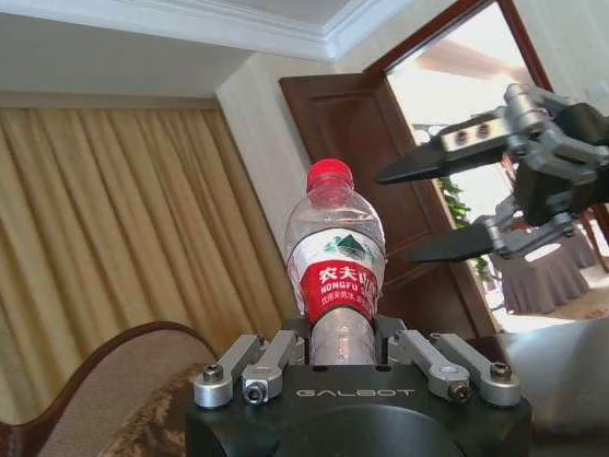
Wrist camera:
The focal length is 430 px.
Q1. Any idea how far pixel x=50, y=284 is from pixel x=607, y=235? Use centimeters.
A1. 273.8

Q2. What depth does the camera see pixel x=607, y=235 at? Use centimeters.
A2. 208.1

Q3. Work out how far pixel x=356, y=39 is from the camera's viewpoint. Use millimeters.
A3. 2820

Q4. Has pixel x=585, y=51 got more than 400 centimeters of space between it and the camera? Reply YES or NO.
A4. NO

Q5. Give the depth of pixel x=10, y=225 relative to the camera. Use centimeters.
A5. 207.3

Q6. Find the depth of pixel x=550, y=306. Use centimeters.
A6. 244.0

